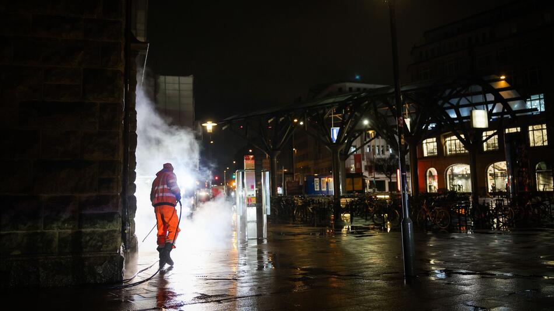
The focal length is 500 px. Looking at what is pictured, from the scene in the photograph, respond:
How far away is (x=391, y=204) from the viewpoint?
23.6 metres

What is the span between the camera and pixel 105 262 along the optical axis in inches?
317

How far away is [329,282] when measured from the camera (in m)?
7.92

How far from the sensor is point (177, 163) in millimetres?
33625

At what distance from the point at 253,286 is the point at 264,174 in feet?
31.8

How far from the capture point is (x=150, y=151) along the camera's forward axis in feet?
92.0

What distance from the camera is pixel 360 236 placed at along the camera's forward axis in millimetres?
16578

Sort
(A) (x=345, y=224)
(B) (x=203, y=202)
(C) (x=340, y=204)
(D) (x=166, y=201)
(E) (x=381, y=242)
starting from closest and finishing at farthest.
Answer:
(D) (x=166, y=201), (E) (x=381, y=242), (A) (x=345, y=224), (C) (x=340, y=204), (B) (x=203, y=202)

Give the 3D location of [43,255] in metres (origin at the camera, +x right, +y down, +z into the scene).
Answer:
(-3.69, 1.59, 7.86)

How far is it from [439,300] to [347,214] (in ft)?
82.4

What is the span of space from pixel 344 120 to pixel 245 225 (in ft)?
49.3

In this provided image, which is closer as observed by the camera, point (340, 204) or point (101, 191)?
point (101, 191)

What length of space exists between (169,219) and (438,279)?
5.34 m

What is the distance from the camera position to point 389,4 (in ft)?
29.1

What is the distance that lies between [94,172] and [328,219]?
19.8 metres

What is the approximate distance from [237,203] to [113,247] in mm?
9341

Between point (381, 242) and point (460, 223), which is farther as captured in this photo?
point (460, 223)

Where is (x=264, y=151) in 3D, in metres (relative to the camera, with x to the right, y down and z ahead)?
(-0.92, -0.32, 36.44)

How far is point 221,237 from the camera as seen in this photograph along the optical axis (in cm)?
1742

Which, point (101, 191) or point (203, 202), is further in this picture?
point (203, 202)

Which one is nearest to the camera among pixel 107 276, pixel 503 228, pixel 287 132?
pixel 107 276

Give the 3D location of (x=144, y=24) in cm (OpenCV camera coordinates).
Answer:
(-612, -606, 2292)

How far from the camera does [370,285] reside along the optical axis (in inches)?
298
